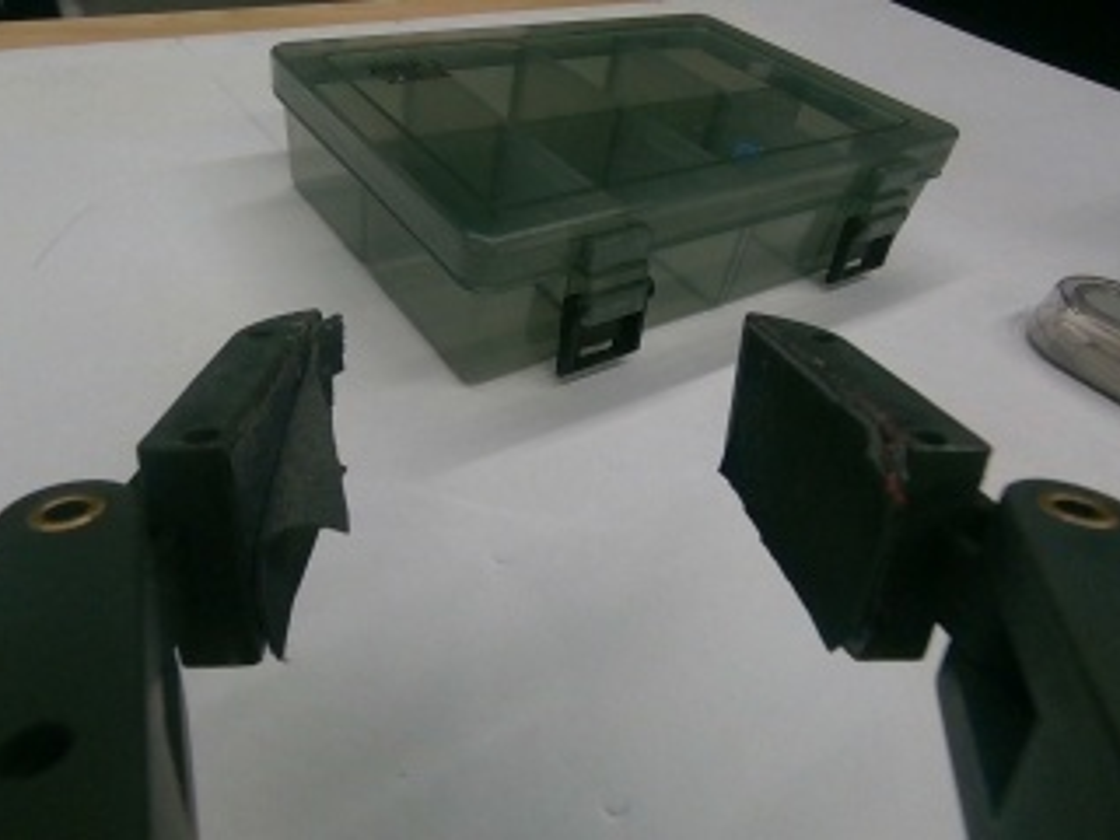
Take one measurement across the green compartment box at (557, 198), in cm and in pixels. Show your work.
Actual size ≈ 30.5 cm
Endpoints: (322, 215), (936, 171)
Size in pixels = sqrt((936 - 322)^2 + (215 - 171)^2) = 616 px
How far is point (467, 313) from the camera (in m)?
0.29
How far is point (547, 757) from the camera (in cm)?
21.0
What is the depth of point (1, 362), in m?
0.28
